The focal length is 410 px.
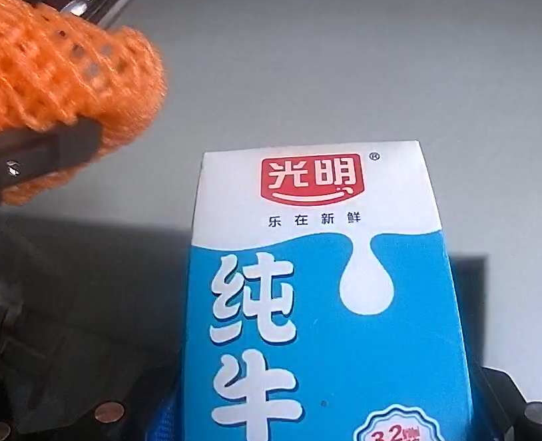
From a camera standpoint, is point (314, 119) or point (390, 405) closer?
point (390, 405)

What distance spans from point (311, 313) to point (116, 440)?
50 mm

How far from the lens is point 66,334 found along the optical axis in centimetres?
24.1

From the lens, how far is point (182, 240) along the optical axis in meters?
0.254

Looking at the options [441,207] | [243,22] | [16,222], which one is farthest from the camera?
[243,22]

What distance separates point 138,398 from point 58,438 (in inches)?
0.85

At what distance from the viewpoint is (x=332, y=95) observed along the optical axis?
0.283 meters

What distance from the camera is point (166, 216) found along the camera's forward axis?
0.265 meters

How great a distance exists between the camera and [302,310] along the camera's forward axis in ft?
0.288

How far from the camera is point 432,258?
90 mm

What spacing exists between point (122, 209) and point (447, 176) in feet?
0.710

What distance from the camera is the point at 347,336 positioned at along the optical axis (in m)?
0.084

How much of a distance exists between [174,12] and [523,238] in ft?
1.396

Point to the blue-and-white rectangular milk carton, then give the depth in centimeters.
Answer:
[325,357], 8.2 centimeters

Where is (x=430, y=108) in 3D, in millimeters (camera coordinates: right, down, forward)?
(105, -76, 254)

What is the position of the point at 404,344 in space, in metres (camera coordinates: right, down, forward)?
(0.028, 0.026, 0.081)

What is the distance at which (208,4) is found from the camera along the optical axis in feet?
1.356

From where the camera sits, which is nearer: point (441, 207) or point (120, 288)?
point (441, 207)
